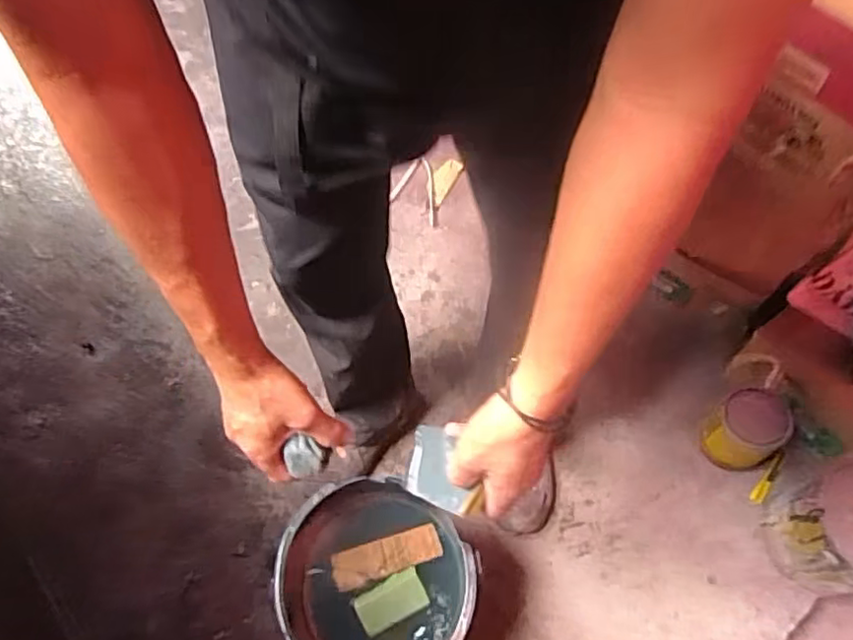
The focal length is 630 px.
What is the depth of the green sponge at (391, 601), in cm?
90.8
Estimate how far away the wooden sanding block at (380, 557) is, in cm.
92.3
